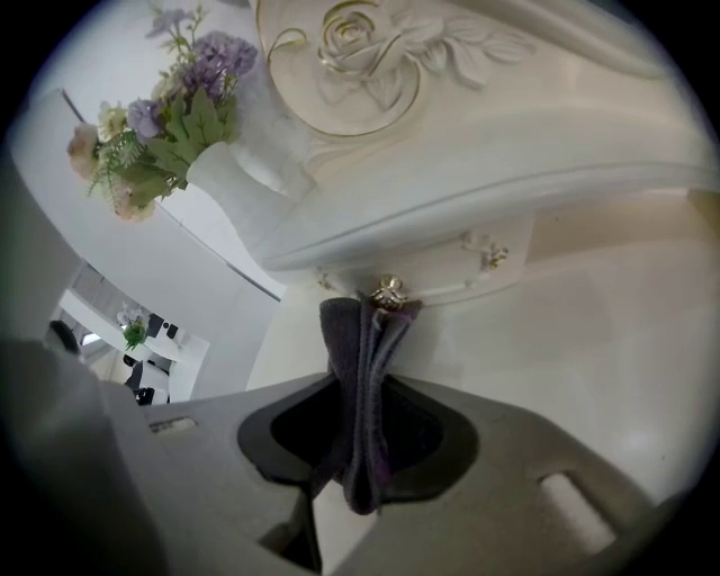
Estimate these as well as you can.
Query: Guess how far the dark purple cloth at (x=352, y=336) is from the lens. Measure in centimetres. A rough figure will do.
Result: 10 centimetres.
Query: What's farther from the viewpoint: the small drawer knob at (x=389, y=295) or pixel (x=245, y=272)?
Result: Pixel (x=245, y=272).
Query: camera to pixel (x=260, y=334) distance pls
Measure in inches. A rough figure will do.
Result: 21 inches.
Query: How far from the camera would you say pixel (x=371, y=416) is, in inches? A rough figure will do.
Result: 3 inches.
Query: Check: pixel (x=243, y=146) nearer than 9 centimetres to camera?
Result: No.
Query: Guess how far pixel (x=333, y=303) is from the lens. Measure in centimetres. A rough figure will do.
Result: 11 centimetres.
